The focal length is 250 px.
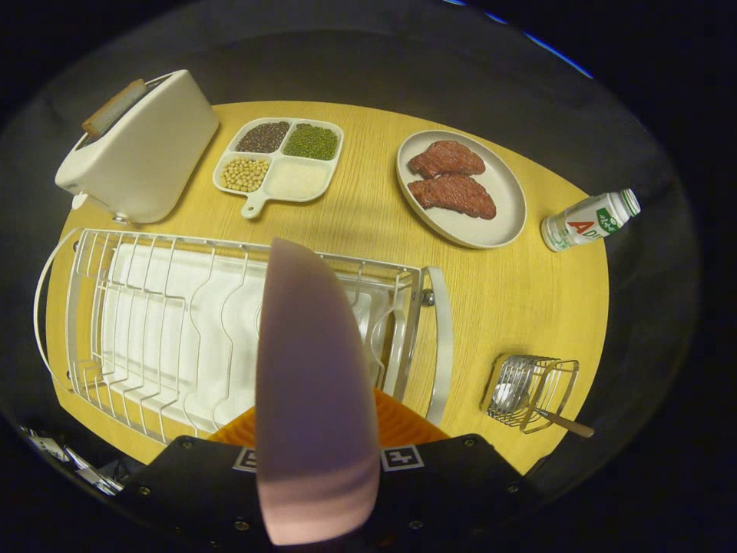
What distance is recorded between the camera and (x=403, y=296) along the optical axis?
0.261 m

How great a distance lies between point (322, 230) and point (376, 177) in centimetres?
10.8

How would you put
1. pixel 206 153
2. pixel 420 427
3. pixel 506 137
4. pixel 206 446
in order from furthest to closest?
pixel 506 137 → pixel 206 153 → pixel 420 427 → pixel 206 446

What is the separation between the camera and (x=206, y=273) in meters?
0.229

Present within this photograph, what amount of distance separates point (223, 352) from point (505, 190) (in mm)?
443

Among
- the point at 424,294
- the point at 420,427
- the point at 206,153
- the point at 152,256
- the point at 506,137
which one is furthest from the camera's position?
the point at 506,137

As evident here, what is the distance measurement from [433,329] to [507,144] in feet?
1.352

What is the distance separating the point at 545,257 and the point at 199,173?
52.2cm

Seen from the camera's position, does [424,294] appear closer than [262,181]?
Yes

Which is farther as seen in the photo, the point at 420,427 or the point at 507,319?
the point at 507,319

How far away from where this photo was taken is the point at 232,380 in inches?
8.44

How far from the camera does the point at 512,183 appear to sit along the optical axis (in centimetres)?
31.2

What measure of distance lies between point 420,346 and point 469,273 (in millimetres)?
116

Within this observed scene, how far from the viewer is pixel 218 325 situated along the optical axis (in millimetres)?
223

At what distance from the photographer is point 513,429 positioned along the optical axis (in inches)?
10.35

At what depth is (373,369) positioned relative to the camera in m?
0.241

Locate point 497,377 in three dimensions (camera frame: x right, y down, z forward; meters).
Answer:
(0.164, 0.136, 0.256)

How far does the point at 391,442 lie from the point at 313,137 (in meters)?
0.362

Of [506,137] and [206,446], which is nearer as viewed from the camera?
[206,446]

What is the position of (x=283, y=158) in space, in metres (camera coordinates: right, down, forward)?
(-0.098, -0.169, 0.267)

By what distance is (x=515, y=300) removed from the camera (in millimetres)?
298

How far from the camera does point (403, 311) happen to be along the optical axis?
0.256 m

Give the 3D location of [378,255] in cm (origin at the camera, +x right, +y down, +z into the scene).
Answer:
(1.2, -2.7, 27.6)
